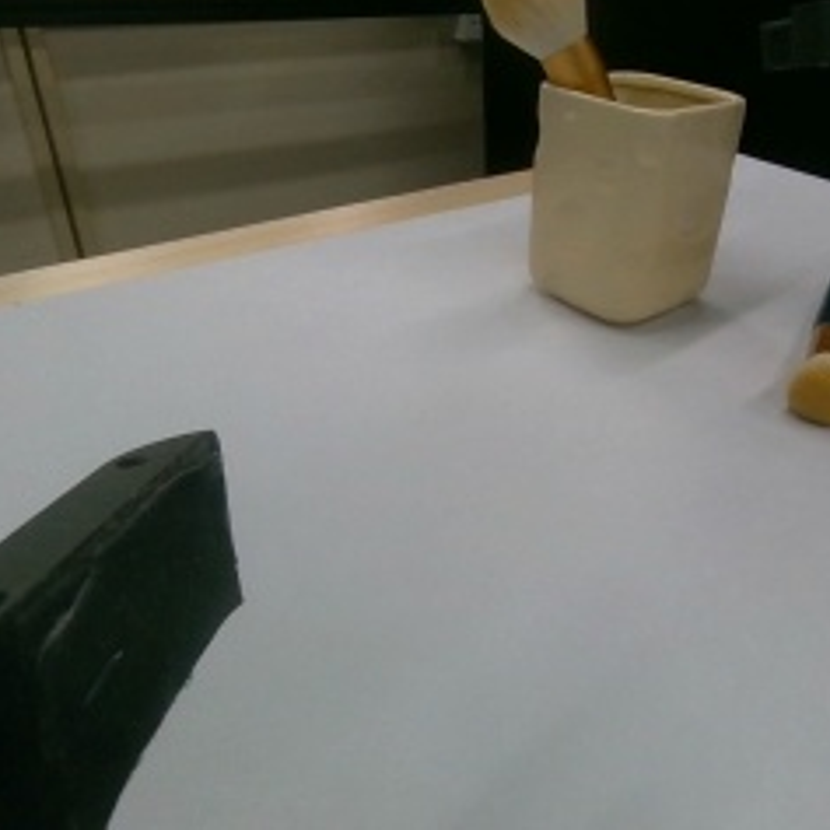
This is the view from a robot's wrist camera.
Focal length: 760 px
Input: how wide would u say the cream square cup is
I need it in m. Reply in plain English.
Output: That'd be about 0.098 meters.
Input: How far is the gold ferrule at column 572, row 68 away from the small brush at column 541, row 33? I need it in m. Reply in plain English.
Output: 0.022 meters
